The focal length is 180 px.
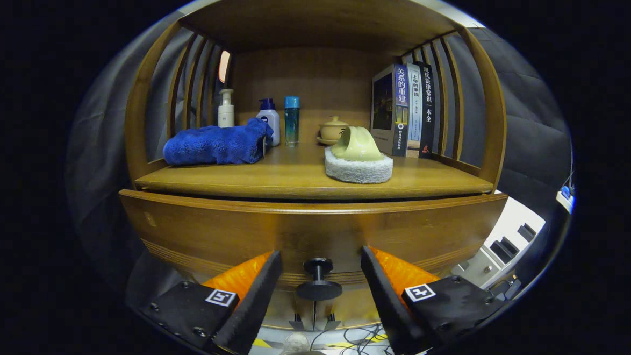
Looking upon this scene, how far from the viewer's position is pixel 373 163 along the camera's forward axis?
0.171 metres

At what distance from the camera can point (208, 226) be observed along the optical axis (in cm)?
13.1

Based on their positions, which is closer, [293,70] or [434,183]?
[434,183]

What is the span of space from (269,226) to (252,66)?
55.7 cm

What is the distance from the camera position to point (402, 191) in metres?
0.165

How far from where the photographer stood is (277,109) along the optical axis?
0.474 meters

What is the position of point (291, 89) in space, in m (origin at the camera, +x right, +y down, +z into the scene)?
(-0.072, -0.298, 0.457)

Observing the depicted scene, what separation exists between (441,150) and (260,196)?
14.70 inches

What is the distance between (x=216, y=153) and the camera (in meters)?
0.228

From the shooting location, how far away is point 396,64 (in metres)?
0.284

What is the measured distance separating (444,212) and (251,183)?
0.645 feet

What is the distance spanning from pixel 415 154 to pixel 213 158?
0.397m

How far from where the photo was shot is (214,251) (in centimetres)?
13.9

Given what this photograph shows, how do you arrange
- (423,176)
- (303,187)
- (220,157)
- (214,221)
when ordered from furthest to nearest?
(220,157), (423,176), (303,187), (214,221)

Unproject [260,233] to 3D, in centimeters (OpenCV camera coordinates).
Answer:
(-4.5, 5.2, 13.3)

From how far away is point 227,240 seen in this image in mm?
135

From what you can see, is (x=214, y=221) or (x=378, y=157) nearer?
(x=214, y=221)
